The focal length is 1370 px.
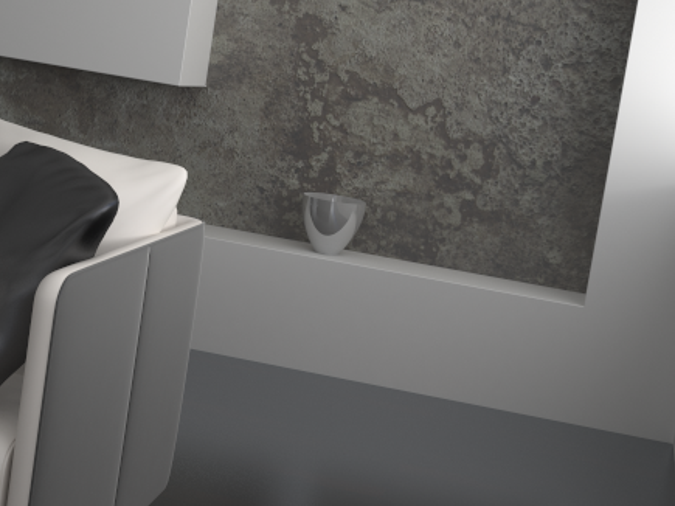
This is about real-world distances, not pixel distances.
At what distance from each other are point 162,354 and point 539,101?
2.19m

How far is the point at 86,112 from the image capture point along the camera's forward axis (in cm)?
496

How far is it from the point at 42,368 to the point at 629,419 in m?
2.62

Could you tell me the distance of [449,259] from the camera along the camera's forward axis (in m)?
4.74

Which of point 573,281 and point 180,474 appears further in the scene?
point 573,281

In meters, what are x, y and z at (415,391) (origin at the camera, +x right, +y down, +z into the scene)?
(0.26, 0.46, 4.54)

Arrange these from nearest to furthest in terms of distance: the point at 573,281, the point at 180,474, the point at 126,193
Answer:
the point at 126,193 < the point at 180,474 < the point at 573,281

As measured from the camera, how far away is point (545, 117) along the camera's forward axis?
4.61 meters

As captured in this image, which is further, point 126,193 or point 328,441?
point 328,441

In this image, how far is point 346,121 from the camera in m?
4.76

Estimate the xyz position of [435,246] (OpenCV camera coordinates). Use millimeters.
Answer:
(342, -25, 4750)

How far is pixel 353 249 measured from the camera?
4.81 m

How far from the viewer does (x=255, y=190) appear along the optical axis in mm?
4861

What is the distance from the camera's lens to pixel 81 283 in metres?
2.28

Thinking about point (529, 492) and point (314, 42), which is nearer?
point (529, 492)

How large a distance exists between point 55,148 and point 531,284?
7.44 feet

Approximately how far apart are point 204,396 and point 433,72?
1.40 meters

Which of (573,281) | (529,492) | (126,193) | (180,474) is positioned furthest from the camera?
(573,281)

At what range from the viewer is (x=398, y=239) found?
477cm

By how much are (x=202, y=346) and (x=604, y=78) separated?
5.37ft

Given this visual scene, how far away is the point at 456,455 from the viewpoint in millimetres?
3886

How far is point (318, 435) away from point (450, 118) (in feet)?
4.39

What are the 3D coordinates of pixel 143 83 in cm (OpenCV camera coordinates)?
(-69, -61, 491)
